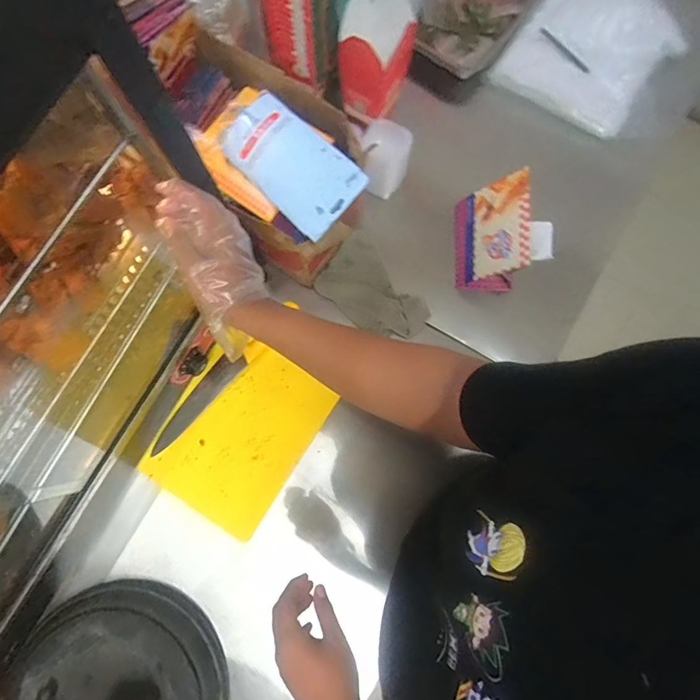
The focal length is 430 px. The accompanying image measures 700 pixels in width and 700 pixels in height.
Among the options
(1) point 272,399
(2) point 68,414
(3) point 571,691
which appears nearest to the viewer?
(3) point 571,691

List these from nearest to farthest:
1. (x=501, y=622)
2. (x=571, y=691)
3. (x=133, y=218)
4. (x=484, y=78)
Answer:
(x=501, y=622)
(x=571, y=691)
(x=133, y=218)
(x=484, y=78)

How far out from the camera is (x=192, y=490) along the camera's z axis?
2.490ft

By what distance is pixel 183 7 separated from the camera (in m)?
0.606

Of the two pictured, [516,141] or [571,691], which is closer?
[571,691]

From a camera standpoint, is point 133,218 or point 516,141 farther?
point 516,141

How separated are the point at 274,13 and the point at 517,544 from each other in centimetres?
85.1

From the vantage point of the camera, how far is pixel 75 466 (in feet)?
2.234

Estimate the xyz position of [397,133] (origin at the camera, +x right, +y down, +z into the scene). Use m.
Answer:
(0.083, -0.373, 0.748)

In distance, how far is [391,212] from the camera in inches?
33.84

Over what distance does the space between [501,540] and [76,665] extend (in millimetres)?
751

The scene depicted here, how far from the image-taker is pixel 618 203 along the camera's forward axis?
110.2 centimetres

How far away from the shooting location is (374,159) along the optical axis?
2.605 ft

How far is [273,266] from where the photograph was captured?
815 millimetres

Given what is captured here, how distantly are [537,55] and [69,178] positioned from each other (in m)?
0.987

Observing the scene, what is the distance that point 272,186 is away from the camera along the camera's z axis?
0.606 m

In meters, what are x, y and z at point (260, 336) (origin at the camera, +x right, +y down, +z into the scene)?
(-0.097, -0.015, 0.469)

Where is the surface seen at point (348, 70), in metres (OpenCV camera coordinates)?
(-0.003, -0.496, 0.768)

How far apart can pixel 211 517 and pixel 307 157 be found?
606mm

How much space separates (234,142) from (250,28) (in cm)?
33.5

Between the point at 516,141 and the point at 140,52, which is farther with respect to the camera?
the point at 516,141

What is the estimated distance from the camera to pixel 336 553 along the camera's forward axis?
96.2 centimetres

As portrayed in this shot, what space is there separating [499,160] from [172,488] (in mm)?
1048
